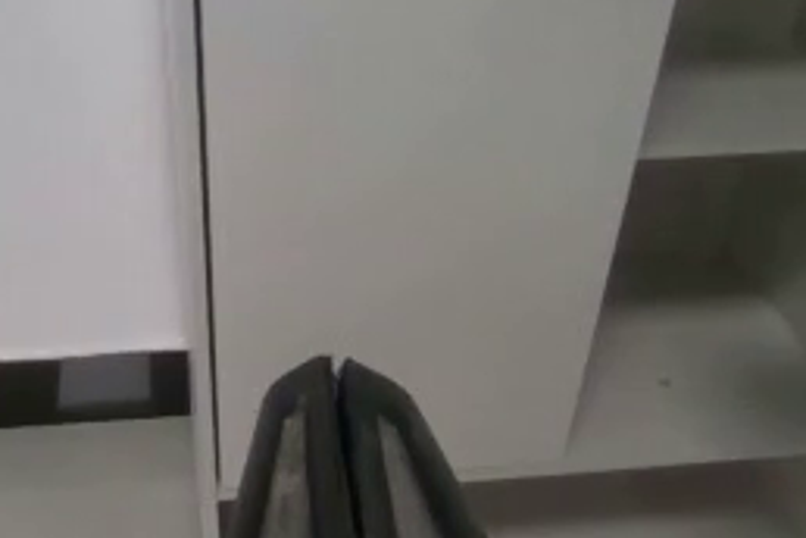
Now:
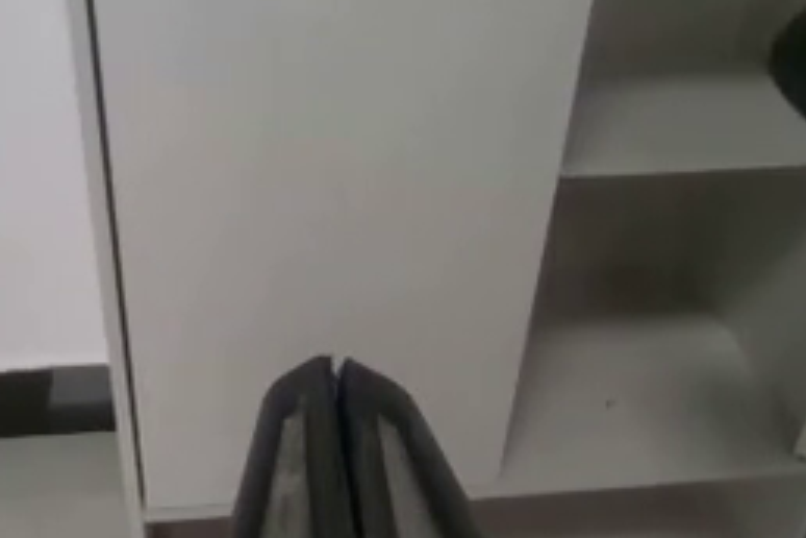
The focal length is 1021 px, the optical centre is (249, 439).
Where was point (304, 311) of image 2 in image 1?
[384, 292]
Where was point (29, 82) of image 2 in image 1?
[95, 71]
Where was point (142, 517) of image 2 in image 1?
[215, 497]
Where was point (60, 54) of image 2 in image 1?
[126, 43]
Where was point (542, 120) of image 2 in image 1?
[623, 103]
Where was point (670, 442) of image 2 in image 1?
[724, 420]
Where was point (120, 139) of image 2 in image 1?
[215, 123]
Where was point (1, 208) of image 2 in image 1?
[63, 195]
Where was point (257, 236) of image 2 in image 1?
[343, 218]
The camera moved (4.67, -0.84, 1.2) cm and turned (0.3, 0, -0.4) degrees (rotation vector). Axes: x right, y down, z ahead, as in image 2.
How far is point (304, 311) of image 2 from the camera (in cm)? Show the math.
Same point in image 1: (384, 292)
Lens distortion: small
With the camera's turn undone = (384, 292) rotated by (-0.3, 0, 0.4) degrees = (385, 298)
Shift in x = 385 − 304 = 81 px
Pixels from centre = 385 − 249 = 136 px
Depth = (focal length × move right − pixels from centre × move ahead) ÷ shift = (1021 × 4.67 − 136 × 1.2) ÷ 81 = (4768.07 − 163.2) ÷ 81 = 4604.87 ÷ 81 = 56.9 cm
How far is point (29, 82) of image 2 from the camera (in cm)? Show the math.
Same point in image 1: (95, 71)
Lens distortion: small
With the camera's turn undone = (95, 71) rotated by (-0.3, 0, 0.4) degrees = (98, 76)
Shift in x = 98 − 29 = 69 px
Pixels from centre = 98 − 249 = -151 px
Depth = (focal length × move right − pixels from centre × move ahead) ÷ shift = (1021 × 4.67 − (-151) × 1.2) ÷ 69 = (4768.07 − (-181.2)) ÷ 69 = 4949.27 ÷ 69 = 71.7 cm
